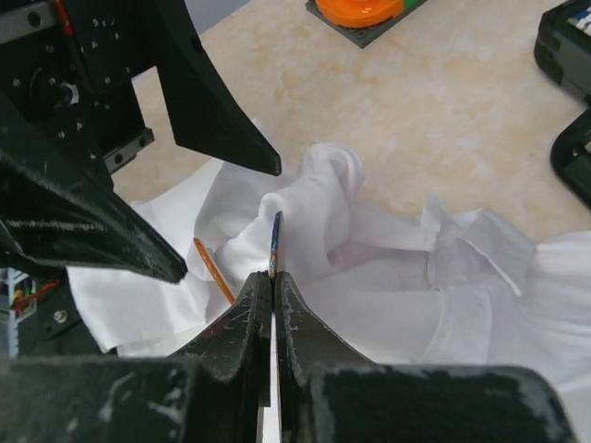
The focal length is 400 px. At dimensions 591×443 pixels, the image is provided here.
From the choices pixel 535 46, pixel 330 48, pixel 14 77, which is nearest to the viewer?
pixel 14 77

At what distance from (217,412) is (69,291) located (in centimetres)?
47.5

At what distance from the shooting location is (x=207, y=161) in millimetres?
479

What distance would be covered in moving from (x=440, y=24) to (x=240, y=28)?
28.0 cm

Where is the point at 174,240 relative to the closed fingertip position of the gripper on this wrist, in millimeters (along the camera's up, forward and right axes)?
(1, 272, -121)

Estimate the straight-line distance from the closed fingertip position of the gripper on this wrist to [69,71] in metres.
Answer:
0.146

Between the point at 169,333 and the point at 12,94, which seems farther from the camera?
the point at 169,333

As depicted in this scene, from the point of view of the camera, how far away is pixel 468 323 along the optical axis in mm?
266

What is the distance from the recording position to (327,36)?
512 mm

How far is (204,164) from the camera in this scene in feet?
1.562

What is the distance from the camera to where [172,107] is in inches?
9.16

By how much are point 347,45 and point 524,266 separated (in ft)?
1.105

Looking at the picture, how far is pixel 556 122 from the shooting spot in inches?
14.22

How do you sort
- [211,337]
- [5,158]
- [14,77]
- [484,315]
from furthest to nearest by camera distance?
[484,315]
[14,77]
[5,158]
[211,337]

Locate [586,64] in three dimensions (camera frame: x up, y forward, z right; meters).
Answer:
(0.126, 0.324, 0.233)

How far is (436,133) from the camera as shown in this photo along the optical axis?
1.299 feet

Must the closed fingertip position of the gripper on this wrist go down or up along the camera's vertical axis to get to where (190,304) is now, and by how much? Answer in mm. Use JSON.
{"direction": "down", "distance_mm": 58}

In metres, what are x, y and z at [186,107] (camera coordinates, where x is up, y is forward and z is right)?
(0.065, 0.227, -0.062)

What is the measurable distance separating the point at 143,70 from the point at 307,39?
14.05 inches

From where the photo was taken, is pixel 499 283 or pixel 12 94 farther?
pixel 499 283

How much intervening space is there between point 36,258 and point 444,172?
0.329 metres

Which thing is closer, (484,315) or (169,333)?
(484,315)

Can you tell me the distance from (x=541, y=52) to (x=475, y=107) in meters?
0.069

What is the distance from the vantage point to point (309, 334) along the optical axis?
0.287 ft

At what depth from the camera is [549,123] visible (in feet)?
1.192

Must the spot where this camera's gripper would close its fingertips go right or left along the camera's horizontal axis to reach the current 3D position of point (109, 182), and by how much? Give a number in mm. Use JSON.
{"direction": "left", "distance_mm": 94}

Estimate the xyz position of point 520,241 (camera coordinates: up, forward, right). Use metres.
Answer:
(-0.014, 0.293, 0.163)
